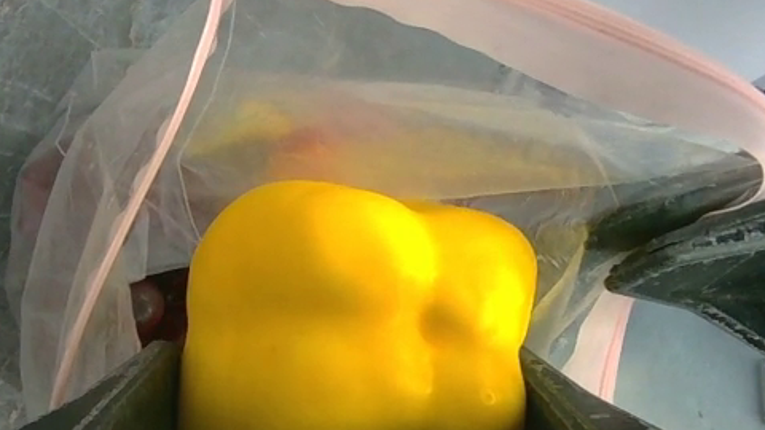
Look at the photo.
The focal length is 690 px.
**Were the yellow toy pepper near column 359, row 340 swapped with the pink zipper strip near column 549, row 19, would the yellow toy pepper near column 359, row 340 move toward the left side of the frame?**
No

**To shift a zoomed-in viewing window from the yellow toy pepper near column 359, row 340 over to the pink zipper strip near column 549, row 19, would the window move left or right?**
Right

